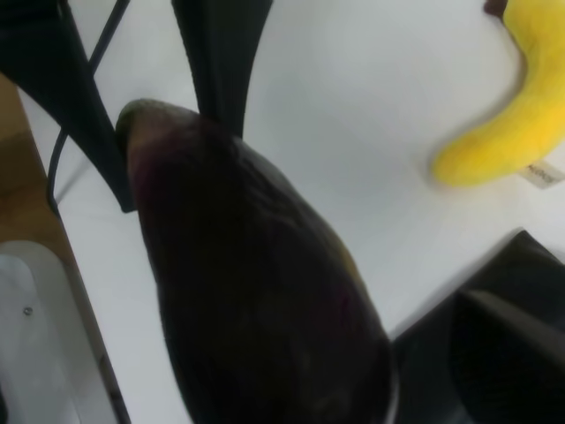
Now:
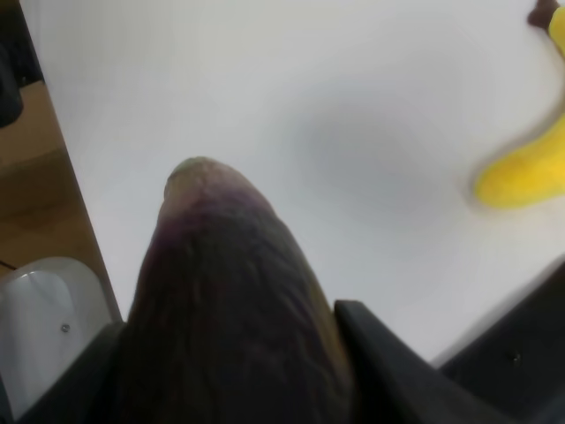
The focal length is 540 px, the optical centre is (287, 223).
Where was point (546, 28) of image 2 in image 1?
[500, 17]
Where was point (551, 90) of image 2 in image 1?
[505, 75]
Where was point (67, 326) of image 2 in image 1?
[29, 309]
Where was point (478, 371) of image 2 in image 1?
[434, 338]
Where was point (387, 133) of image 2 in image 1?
[350, 115]
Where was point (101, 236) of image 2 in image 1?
[67, 212]
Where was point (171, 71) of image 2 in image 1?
[138, 50]
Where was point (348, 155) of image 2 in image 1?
[313, 135]
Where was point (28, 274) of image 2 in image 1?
out of view
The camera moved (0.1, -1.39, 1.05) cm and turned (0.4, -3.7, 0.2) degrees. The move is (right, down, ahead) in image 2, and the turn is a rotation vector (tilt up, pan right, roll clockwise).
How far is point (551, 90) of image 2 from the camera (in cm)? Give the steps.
Same point in image 1: (505, 75)
Lens distortion: small
Without the rotation = (505, 75) rotated by (-0.4, 3.7, -0.2) degrees = (546, 74)
Disparity in y = 74 - 90 = -16 px
Pixels from centre = 74 - 223 = -149 px
Depth = (focal length * move down - pixels from centre * move ahead) / disparity = (540 * (-1.39) - (-149) * 1.05) / (-16) = (-750.6 - (-156.45)) / (-16) = -594.15 / (-16) = 37.1 cm
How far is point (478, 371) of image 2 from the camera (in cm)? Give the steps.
Same point in image 1: (434, 338)
Lens distortion: small
Without the rotation = (434, 338) rotated by (-0.4, 3.7, -0.2) degrees = (473, 344)
Disparity in y = 344 - 371 = -27 px
Pixels from centre = 344 - 223 = 121 px
Depth = (focal length * move down - pixels from centre * move ahead) / disparity = (540 * (-1.39) - 121 * 1.05) / (-27) = (-750.6 - 127.05) / (-27) = -877.65 / (-27) = 32.5 cm
